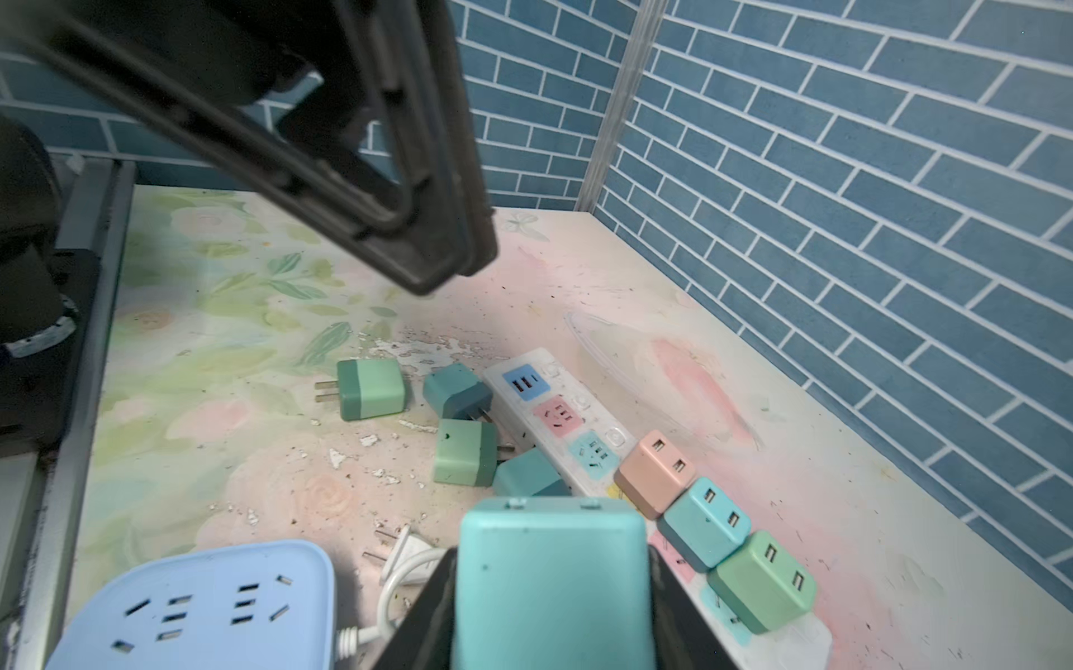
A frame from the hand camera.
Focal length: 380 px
Query: Once the image is turned upside down by a half-turn rotation, is the light blue plug at (706,524) on the left or right of the white power strip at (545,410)?
Result: left
Query: For someone facing the camera, would it be right to tell them the light blue plug at (706,524) is on their left compared to the teal plug at (456,394)?
Result: yes
Query: Scanning upward from the bottom edge of the image, which of the white power strip or the light blue plug at (706,524) do you hit first?
Result: the light blue plug
